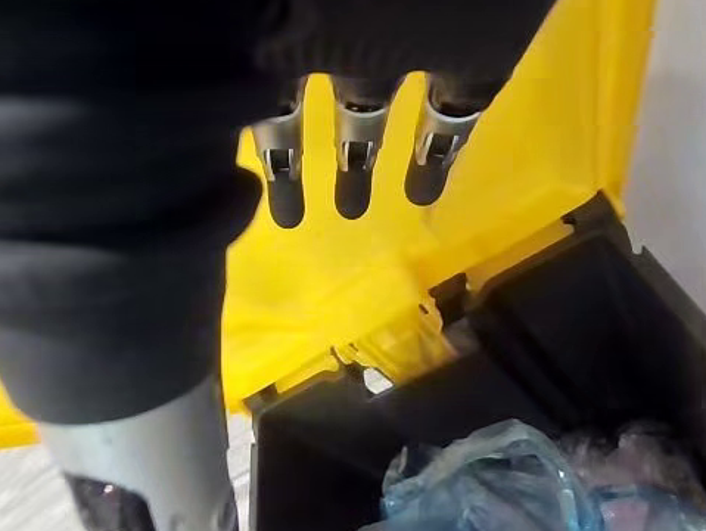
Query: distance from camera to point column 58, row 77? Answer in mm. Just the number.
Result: 40
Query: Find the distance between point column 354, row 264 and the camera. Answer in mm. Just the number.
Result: 297
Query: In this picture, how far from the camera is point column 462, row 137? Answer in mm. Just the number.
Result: 151
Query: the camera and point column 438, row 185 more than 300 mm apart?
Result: nope
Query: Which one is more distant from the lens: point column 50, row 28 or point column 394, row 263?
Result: point column 394, row 263
